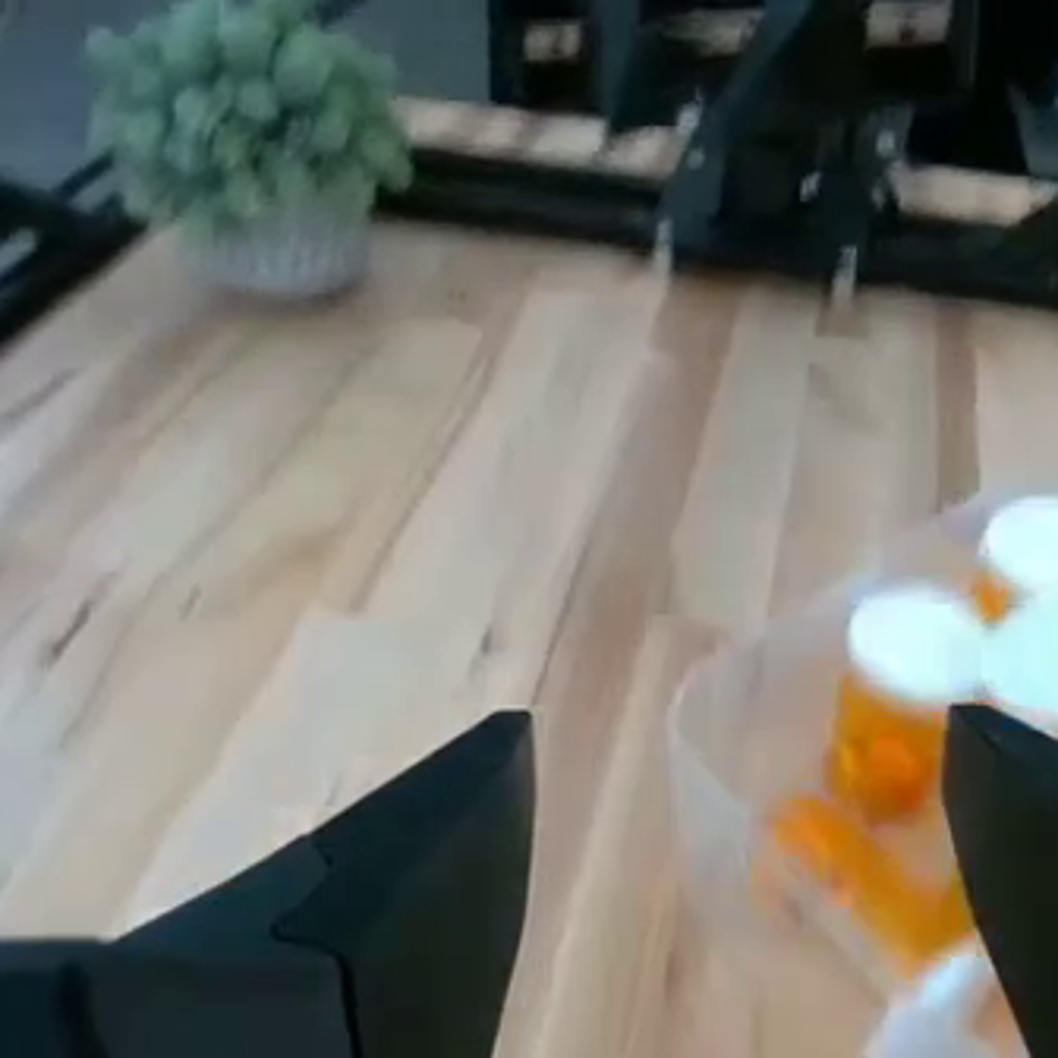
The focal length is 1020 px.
Input: The white cap located at (917, 634) width? Give it in mm. Use a full sentence.
Output: A gripper closing on the white cap located at (917, 634) needs an opening of about 41 mm.
Input: What depth would a depth sensor at the camera report for the white cap located at (917, 634)? Give it in mm. Use a full sentence.
Output: The camera sees the white cap located at (917, 634) at a depth of 306 mm.
